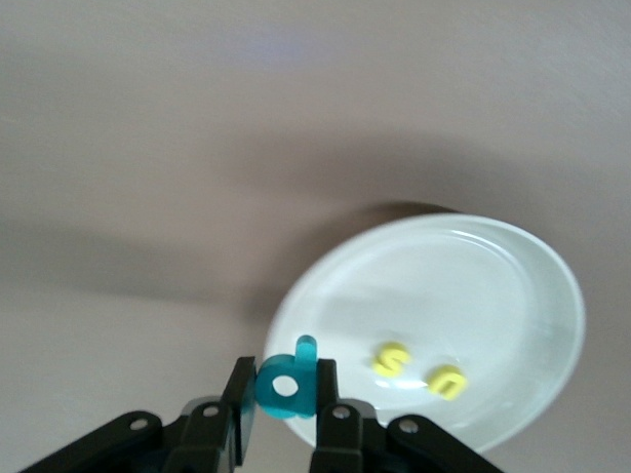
1. Distance of the surface at column 292, row 366 from the lens? Roughly is fine. Say it as you would aloud.
Fifteen centimetres
2. Who is nearer to the camera, the surface at column 545, row 206 or the surface at column 331, row 432?
The surface at column 331, row 432
3. Estimate how far from the lens the beige plate @ column 476, row 287 is. Roughly is fine. Say it as you would aloud.
Twenty-five centimetres
4. How far from the camera would you say the surface at column 382, row 75 is? Roughly is fine. Say it as you would aloud.
Twenty centimetres
